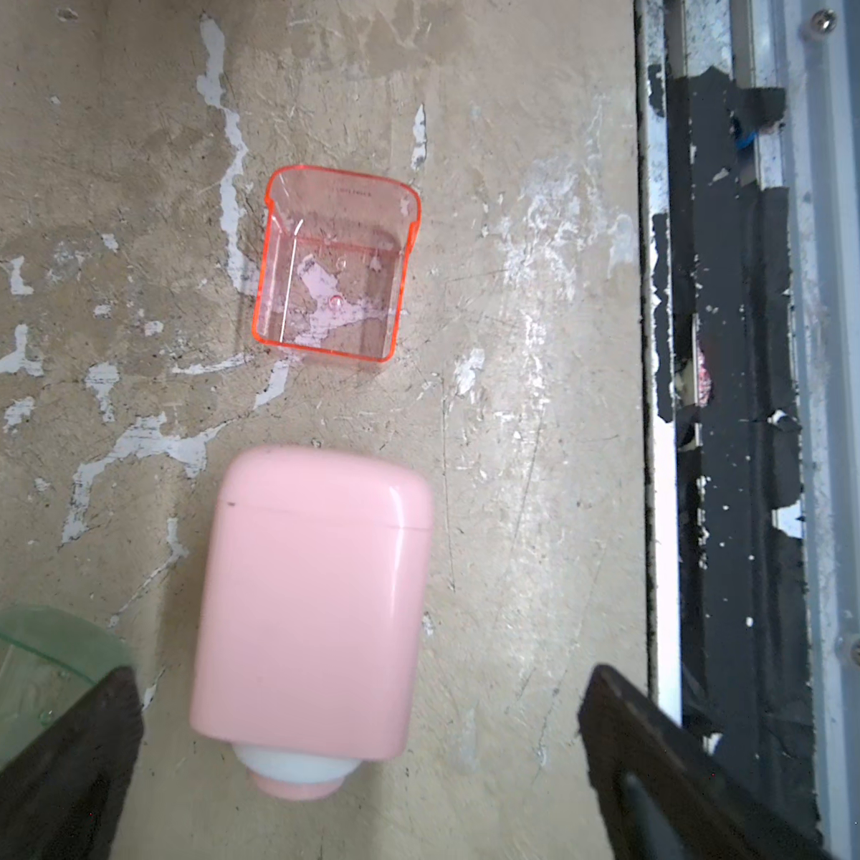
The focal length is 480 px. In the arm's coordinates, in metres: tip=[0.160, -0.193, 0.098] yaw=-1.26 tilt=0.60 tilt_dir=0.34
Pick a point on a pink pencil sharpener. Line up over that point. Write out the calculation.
Pink pencil sharpener: at (314, 602)
Where the gripper would land: (368, 670)
Gap right in the image ≈ -0.012 m
Gap up in the image ≈ 0.013 m
Image right, in the arm's axes = (cos(yaw), sin(yaw)) = (cos(-1.26), sin(-1.26)) = (0.306, -0.952)
Image up, in the arm's axes = (-sin(yaw), cos(yaw)) = (0.952, 0.306)
Move = gap right × image right + gap up × image up = -0.012 × (0.306, -0.952) + 0.013 × (0.952, 0.306) = (0.009, 0.015) m
Target = tip + move = (0.160, -0.193) + (0.009, 0.015) = (0.169, -0.178) m
Length of the move = √(0.009² + 0.015²) = 0.017 m
Lined up already (within 0.02 m)? 0.017 < 0.02, so yes
